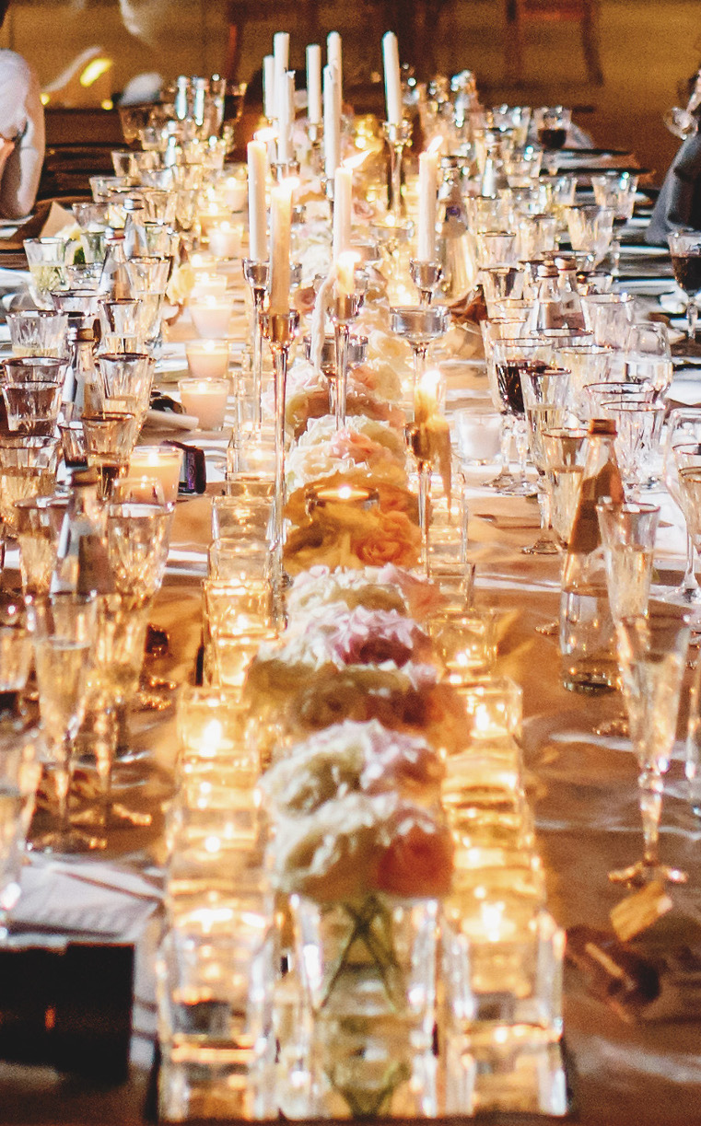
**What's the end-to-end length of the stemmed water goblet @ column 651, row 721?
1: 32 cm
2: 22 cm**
2: 22 cm

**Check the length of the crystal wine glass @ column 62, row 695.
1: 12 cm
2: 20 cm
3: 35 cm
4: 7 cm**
2: 20 cm

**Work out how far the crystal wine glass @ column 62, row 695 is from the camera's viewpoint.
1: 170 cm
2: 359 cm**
1: 170 cm

